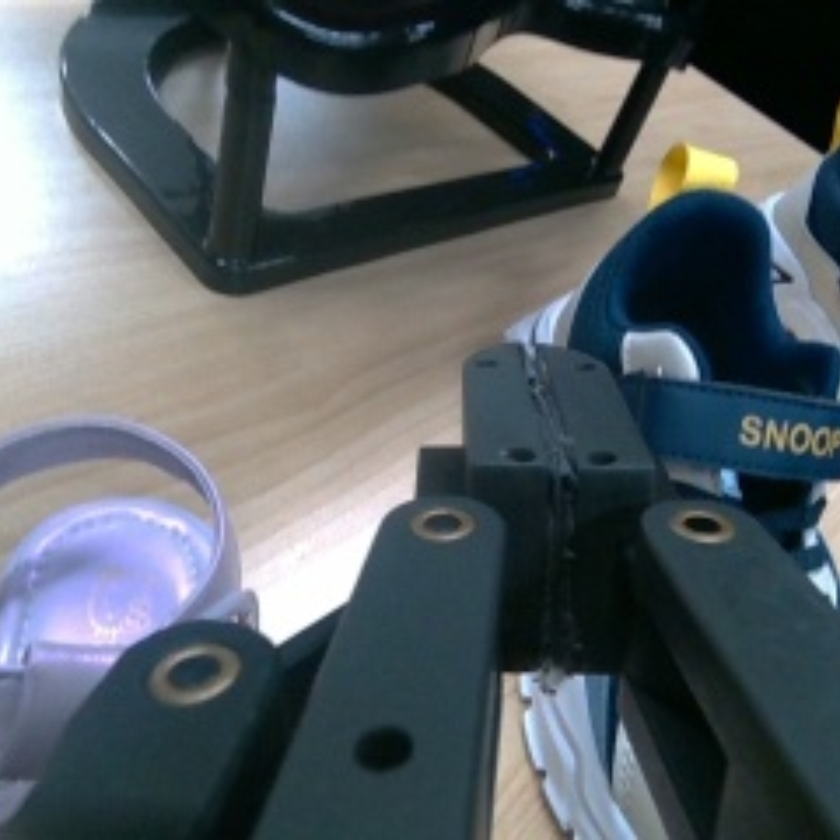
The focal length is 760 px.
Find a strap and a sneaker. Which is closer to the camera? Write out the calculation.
Strap: pixel (729, 428), depth ≈ 18.3 cm
Sneaker: pixel (705, 264), depth ≈ 24.5 cm
Depths: 18.3 < 24.5
Closer: strap
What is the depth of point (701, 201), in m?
0.237
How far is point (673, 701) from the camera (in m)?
0.077
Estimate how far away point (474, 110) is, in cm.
46.3
